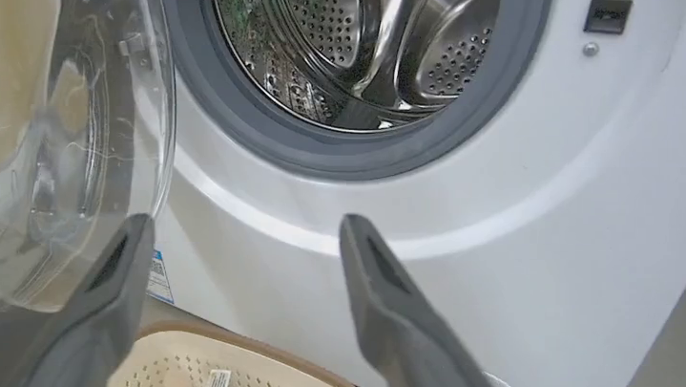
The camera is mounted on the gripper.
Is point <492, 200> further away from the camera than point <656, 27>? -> Yep
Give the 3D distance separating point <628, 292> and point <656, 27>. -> 196 mm
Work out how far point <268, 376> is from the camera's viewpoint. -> 503 mm
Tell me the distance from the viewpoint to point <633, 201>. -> 368 mm
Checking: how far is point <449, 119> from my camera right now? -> 402 mm
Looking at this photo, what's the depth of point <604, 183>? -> 368 mm
